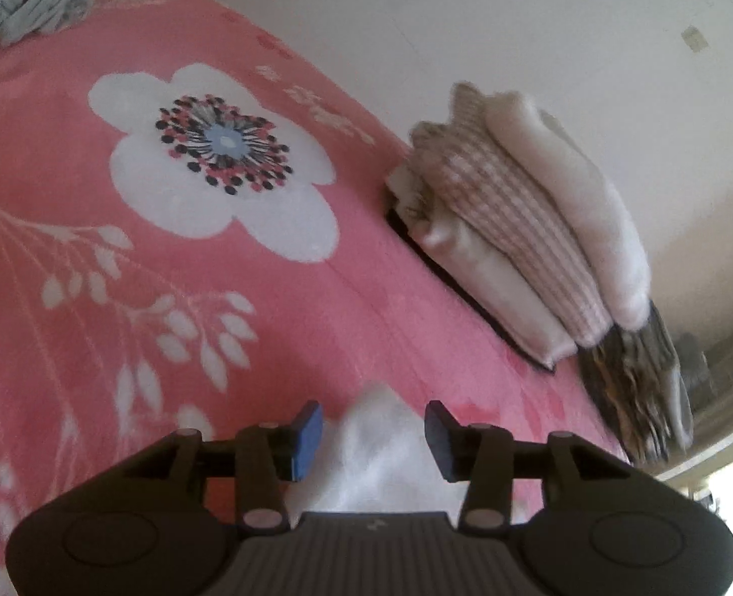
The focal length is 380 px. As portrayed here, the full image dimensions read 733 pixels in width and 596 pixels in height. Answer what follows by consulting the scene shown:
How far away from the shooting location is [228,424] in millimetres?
167

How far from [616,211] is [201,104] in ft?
1.318

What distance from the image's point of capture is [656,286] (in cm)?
117.7

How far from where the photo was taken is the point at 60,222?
0.154 meters

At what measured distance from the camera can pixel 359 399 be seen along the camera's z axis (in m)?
0.223

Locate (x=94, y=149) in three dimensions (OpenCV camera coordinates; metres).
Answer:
(-0.183, -0.104, 0.191)

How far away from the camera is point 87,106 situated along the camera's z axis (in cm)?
20.1

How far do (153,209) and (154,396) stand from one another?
11.8 centimetres

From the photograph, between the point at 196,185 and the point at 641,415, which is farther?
the point at 641,415

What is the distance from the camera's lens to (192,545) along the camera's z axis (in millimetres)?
48

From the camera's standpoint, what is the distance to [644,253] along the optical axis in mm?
341

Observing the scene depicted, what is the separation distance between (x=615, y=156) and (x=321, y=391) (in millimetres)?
1321

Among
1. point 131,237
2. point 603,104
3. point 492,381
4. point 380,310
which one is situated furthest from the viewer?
point 603,104

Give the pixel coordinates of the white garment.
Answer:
(375, 455)

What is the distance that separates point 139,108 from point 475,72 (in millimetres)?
1162

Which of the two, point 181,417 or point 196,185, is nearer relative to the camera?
point 181,417

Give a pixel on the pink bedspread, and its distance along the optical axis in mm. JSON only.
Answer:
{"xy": [94, 304], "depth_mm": 150}

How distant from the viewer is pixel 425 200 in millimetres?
366

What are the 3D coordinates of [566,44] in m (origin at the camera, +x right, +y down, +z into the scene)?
(0.642, -0.845, 0.890)
